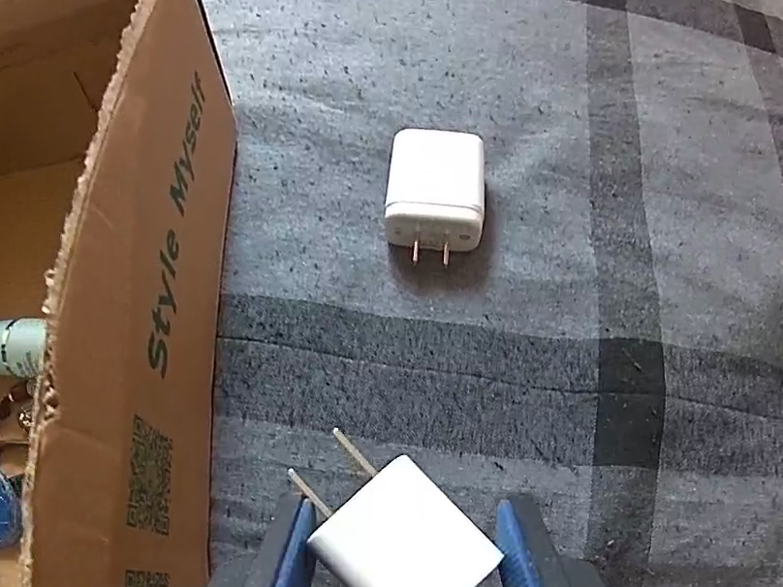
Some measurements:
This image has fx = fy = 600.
Which is bigger in real life, the small white plug adapter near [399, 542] or the white charger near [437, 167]?
the white charger
Within the camera frame, is the white charger situated up or down from the small white plug adapter?
up
Does sliding the white charger across to the small white plug adapter bring it closer to the camera or take it farther from the camera?
closer
